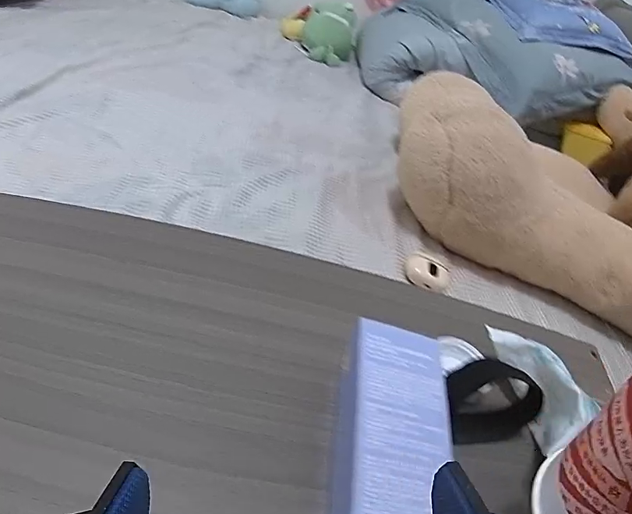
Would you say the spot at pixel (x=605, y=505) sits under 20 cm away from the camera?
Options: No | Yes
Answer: Yes
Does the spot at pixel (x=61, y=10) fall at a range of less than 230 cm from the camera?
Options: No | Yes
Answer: Yes
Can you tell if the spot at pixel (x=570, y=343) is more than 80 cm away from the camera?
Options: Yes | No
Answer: No
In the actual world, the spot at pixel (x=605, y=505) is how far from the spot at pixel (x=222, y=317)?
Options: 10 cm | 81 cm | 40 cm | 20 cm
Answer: 20 cm
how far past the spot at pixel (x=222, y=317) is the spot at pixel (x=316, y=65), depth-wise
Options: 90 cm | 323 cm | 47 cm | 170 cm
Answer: 90 cm
